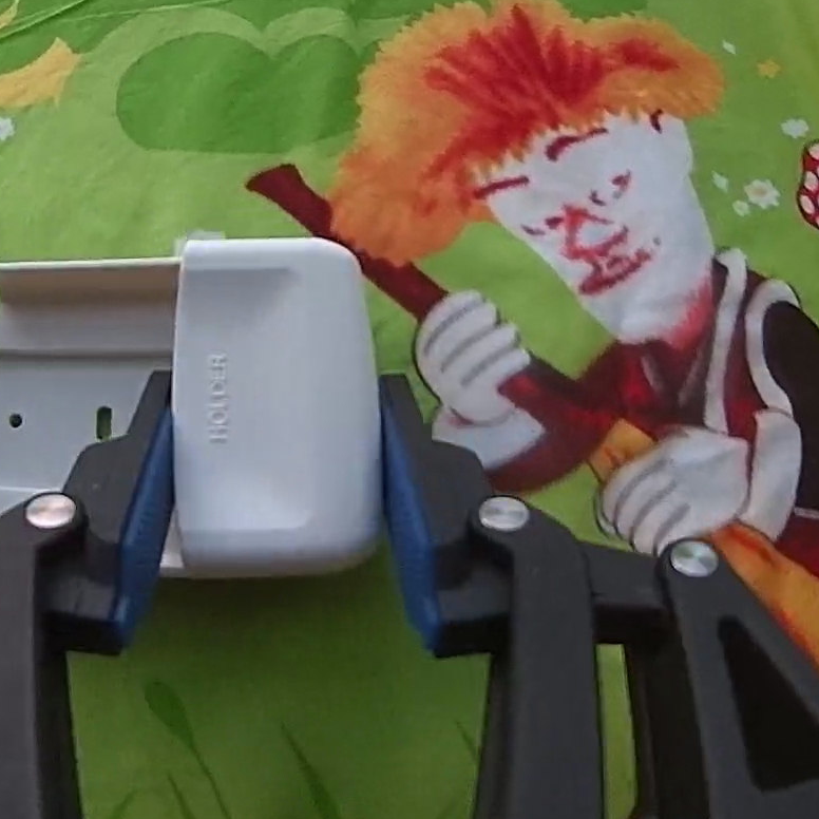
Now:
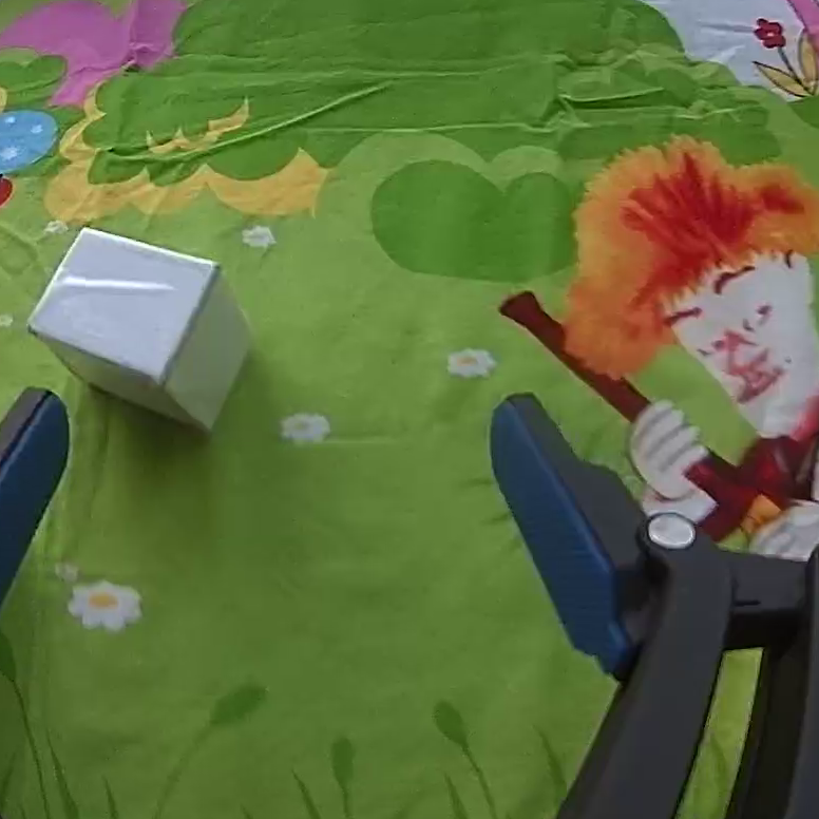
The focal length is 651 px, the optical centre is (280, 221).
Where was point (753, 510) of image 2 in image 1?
[609, 441]
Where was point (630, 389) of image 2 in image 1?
[420, 278]
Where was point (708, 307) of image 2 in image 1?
[539, 176]
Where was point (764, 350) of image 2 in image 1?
[622, 229]
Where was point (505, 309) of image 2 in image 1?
[253, 184]
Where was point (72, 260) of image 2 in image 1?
out of view
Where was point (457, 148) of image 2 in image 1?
[226, 19]
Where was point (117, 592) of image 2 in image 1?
out of view
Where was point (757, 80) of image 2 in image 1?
out of view
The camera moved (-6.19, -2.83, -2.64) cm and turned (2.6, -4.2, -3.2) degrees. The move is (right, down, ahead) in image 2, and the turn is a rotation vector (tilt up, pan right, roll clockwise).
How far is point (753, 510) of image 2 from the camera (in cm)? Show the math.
Same point in image 1: (609, 441)
Lens distortion: too large to triangulate
Depth ~ 13.6 cm
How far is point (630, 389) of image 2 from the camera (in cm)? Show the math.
Same point in image 1: (420, 278)
Lens distortion: too large to triangulate
Depth ~ 16.6 cm
